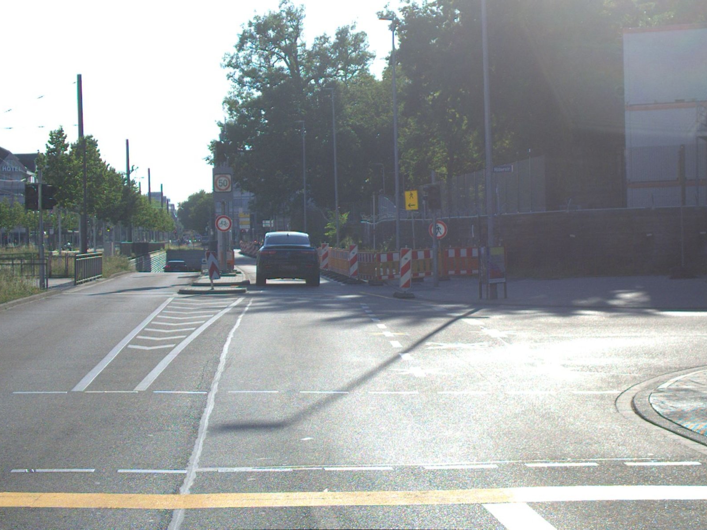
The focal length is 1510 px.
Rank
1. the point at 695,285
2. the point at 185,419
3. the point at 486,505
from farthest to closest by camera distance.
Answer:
the point at 695,285
the point at 185,419
the point at 486,505

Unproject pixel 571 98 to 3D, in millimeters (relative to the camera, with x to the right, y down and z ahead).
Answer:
(9792, -7431, 68114)

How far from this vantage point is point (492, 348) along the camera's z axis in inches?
818

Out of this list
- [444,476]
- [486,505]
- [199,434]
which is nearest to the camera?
[486,505]

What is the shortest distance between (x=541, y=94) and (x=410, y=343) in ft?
160

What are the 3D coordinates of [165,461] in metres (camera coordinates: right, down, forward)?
(-1.31, 1.37, 10.58)

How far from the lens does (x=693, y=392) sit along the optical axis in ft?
49.8

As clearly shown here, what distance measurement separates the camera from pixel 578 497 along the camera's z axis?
9154 millimetres

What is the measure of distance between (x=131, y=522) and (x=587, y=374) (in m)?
9.85

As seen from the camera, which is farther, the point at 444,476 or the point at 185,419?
the point at 185,419

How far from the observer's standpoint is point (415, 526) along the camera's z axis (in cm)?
827

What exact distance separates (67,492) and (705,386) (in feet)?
28.0

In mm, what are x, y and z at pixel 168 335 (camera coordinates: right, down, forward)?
(-2875, 1091, 23480)

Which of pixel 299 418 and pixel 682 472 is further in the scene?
pixel 299 418

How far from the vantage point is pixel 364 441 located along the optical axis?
459 inches

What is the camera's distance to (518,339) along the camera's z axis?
22198 mm

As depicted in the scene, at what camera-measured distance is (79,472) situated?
10.1 metres

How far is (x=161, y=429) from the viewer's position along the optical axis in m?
12.3

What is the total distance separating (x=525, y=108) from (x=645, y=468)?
66.3 meters

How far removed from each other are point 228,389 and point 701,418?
4.82 metres

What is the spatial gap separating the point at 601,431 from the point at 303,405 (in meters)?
2.94

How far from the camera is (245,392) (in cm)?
1512

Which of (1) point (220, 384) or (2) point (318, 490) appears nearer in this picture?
(2) point (318, 490)
